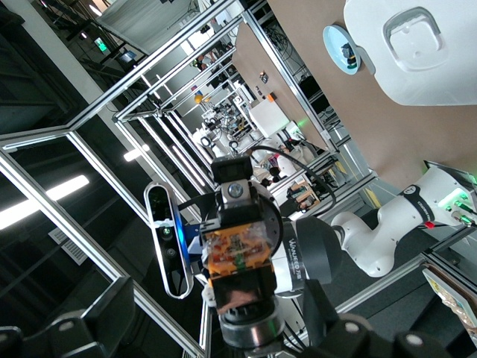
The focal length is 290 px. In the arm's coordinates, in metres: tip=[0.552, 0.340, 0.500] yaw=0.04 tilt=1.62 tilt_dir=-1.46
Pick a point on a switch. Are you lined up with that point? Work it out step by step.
Switch: at (236, 253)
Spot straight below the gripper: (221, 285)
Error right in the picture ≈ -0.014 m (measured parallel to the ground, though from here the point appears right of the landing spot)
Error up in the picture ≈ 0.010 m
Picture right, in the arm's axes = (cos(yaw), sin(yaw)) = (cos(0.04), sin(0.04)) = (0.999, 0.040)
Picture up, in the arm's axes = (-sin(yaw), cos(yaw)) = (-0.040, 0.999)
Move = error right × picture right + error up × picture up = -0.014 × (0.999, 0.040) + 0.010 × (-0.040, 0.999) = (-0.014, 0.009) m
New position = tip + move = (0.552, 0.340) + (-0.014, 0.009) = (0.538, 0.349) m
Distance to move = √((-0.014)² + 0.009²) = 0.017 m
Lined up (within 0.02 m)? 0.017 < 0.02, so yes
